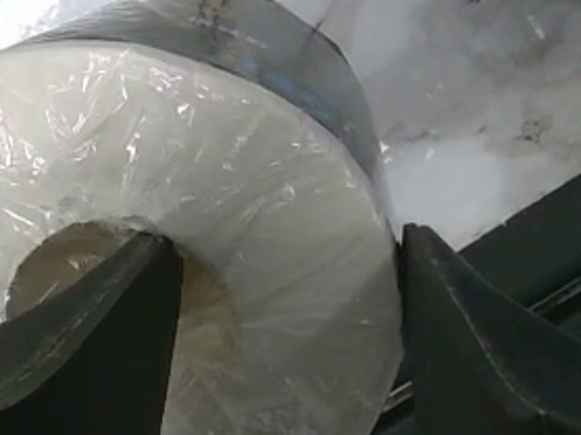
Operator: Which is farther from the spot the photo was taken from, the spot at column 69, row 234 or the spot at column 461, row 23?
Robot: The spot at column 461, row 23
Operator: The spot at column 182, row 309 to the spot at column 167, row 96, how far, in m?
Robot: 0.04 m
Operator: Not the pixel distance, the real one: how far is the spot at column 69, row 234 from the spot at column 259, row 125, in m?
Robot: 0.04 m
Operator: How far off is the spot at column 365, row 423 from whoever took this picture, in m?
Robot: 0.15 m
Operator: distance from camera to the spot at column 182, row 309, in m?
Robot: 0.14 m
Operator: What's the camera depth reading for the spot at column 167, row 96, in m?
Robot: 0.13 m
Operator: The spot at column 313, row 388 — depth, in m?
Robot: 0.15 m
Operator: How far into the scene is the spot at column 259, row 125, counting from the camera, in m?
Robot: 0.13 m
